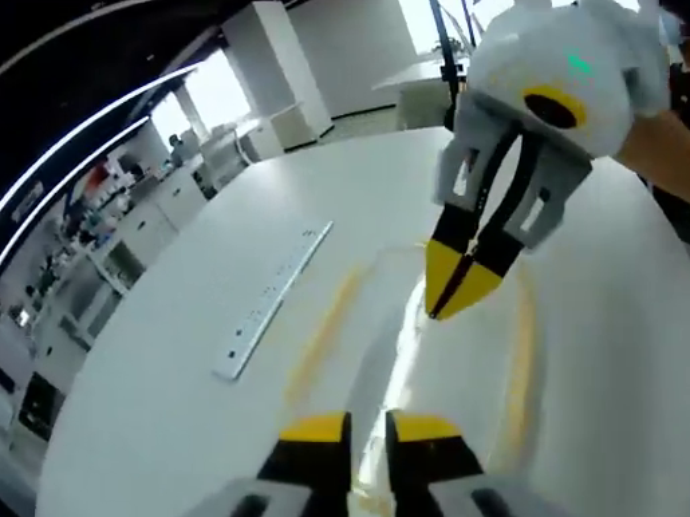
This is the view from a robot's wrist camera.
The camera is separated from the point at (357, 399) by 0.225 m.
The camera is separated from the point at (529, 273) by 0.254 m.
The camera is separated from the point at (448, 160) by 0.136 m.
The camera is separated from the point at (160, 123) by 4.449 m.
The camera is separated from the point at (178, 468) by 0.213 m.
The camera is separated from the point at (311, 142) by 4.285 m.
